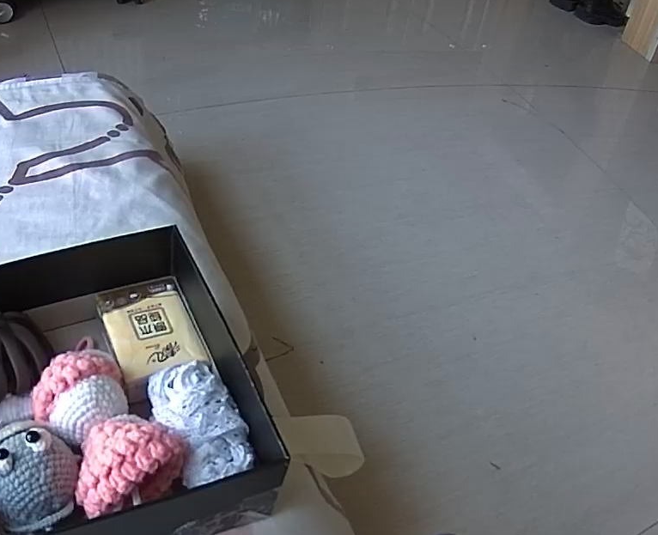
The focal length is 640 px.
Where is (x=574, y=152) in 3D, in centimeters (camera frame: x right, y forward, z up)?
(44.2, 108.6, 21.8)

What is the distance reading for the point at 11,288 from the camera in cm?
36.4

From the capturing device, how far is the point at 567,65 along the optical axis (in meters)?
1.395

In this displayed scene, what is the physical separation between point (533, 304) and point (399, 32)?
30.57 inches

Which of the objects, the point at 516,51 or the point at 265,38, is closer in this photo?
the point at 265,38

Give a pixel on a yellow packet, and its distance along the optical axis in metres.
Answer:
(154, 331), 0.387 metres

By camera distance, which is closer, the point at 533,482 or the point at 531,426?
the point at 533,482

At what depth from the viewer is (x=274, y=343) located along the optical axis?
2.150 ft

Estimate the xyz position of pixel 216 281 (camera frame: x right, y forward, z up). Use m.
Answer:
(-0.088, 0.498, -0.010)

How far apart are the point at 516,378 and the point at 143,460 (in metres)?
0.495

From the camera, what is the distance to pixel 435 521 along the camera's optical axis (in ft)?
1.781

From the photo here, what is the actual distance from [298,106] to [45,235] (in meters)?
0.611

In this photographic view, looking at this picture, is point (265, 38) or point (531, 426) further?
point (265, 38)

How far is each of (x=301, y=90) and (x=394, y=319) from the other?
505mm

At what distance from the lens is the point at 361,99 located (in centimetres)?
106.0

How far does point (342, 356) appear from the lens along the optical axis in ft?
2.161

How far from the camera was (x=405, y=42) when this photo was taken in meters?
1.280

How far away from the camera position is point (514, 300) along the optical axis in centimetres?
77.2
